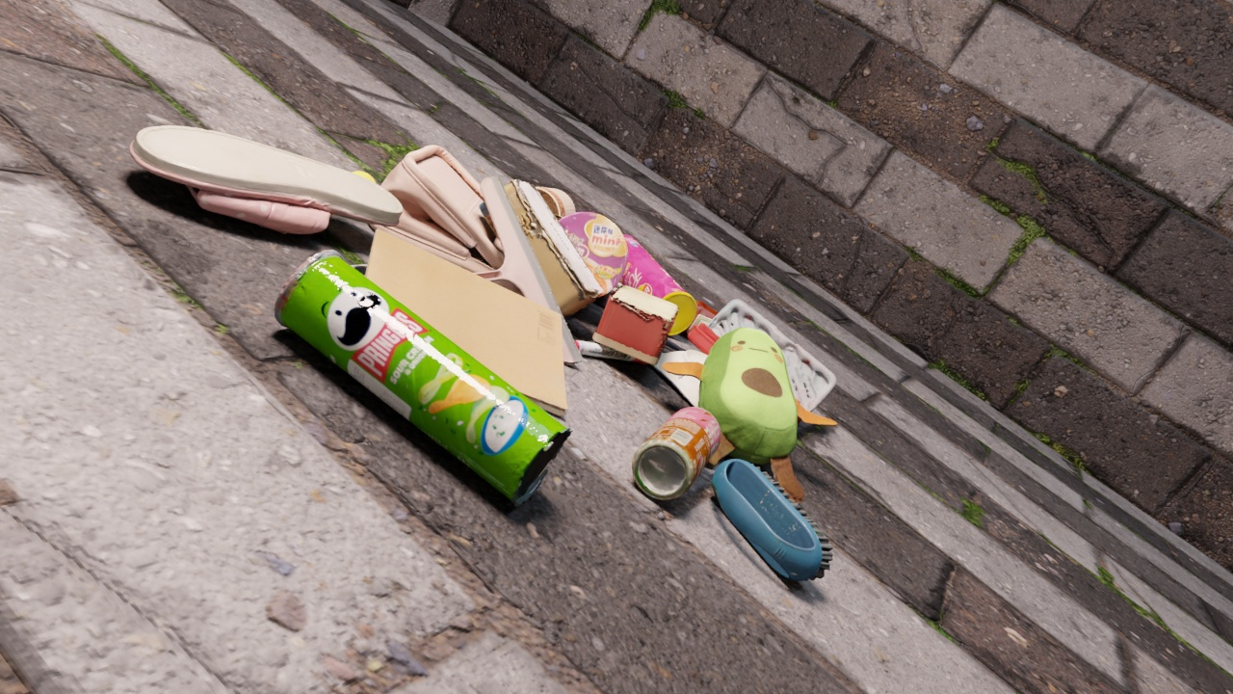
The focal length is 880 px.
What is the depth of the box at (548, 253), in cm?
106.1
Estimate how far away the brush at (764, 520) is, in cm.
82.1
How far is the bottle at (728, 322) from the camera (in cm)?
136.0
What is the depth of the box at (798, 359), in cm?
126.8
